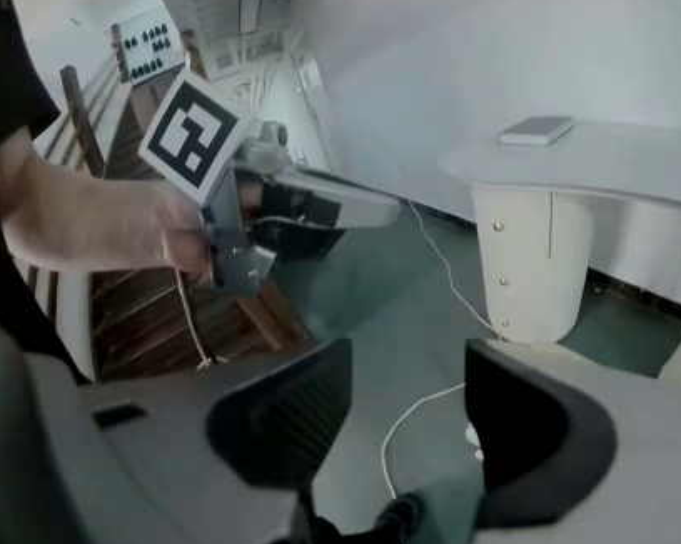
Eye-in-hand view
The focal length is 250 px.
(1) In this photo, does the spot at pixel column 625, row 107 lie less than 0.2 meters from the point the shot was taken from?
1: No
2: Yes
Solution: 1: No
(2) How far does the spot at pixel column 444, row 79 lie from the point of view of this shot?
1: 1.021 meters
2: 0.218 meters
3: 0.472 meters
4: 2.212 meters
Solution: 1: 1.021 meters
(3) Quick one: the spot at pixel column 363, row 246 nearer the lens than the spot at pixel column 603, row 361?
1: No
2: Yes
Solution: 1: No
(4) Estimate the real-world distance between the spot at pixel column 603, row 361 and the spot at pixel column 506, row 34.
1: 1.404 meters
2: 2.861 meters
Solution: 1: 1.404 meters
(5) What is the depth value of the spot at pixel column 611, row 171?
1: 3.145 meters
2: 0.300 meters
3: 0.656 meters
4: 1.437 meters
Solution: 2: 0.300 meters
